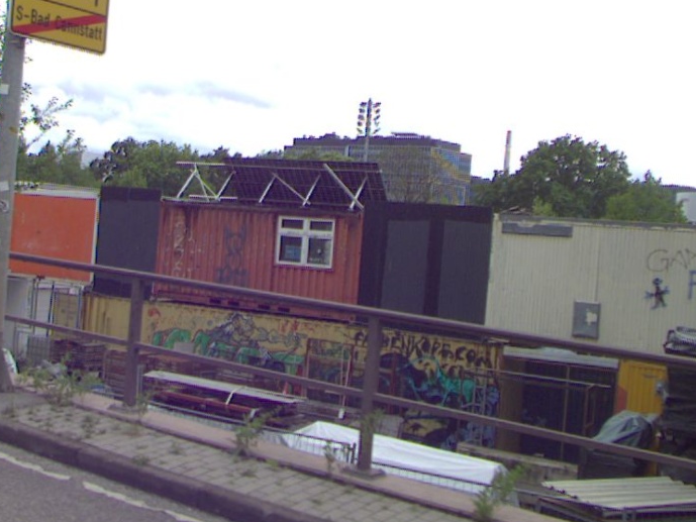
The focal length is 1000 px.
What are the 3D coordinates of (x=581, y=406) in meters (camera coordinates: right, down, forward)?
(5.56, 3.39, 25.18)

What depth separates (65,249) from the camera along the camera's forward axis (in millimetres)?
28470

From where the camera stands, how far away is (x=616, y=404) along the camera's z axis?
22.4 m

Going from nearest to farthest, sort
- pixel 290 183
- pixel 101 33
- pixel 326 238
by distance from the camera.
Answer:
pixel 101 33 → pixel 326 238 → pixel 290 183

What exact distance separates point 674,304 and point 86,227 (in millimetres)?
15656

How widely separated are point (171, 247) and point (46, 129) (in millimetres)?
11711

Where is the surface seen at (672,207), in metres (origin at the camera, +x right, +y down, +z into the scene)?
(23.91, -3.86, 78.45)

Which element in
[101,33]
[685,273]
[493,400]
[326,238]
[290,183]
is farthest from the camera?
[290,183]

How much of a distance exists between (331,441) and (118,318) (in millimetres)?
14770

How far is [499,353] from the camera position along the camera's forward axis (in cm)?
2348

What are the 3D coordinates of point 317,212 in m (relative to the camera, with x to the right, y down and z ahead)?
(-0.82, -1.21, 25.54)

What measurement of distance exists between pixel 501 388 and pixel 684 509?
9.39 meters

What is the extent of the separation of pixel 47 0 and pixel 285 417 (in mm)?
9166

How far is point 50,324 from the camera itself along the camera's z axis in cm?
3312

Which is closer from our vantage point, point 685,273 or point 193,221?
point 685,273

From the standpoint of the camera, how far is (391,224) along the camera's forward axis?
2451 cm

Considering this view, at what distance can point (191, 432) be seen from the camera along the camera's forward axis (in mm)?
15212

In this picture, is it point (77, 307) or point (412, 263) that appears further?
point (77, 307)

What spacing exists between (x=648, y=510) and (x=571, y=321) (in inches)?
421

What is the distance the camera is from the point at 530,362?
25667 mm

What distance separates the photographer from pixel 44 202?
2875 cm

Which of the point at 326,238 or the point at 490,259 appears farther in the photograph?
the point at 326,238

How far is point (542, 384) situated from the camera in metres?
21.9
